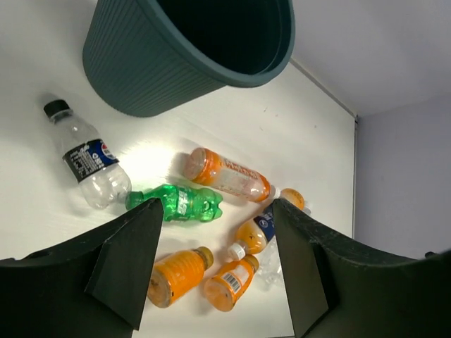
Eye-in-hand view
Do we move right or left to line up with the blue label @ (91, 156)? left
How far does the arm still need to advance before the fingertips are even with the blue label @ (91, 156)? 15.7 cm
